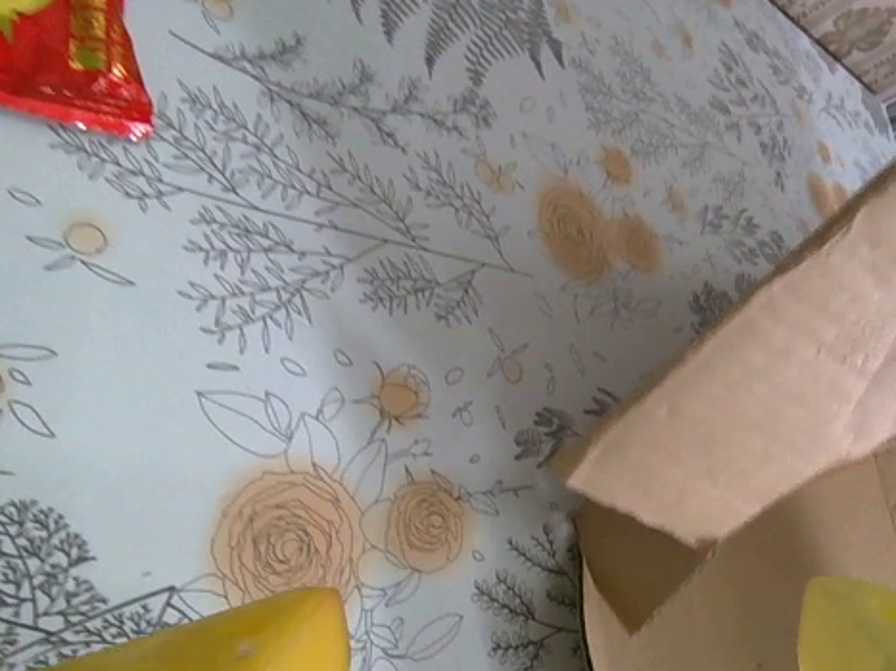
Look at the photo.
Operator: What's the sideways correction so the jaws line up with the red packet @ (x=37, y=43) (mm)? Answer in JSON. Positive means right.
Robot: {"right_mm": -124}
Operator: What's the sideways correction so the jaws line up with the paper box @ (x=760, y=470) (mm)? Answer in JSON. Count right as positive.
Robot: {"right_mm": 43}
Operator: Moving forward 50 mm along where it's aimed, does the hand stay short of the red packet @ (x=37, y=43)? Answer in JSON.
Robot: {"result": true}
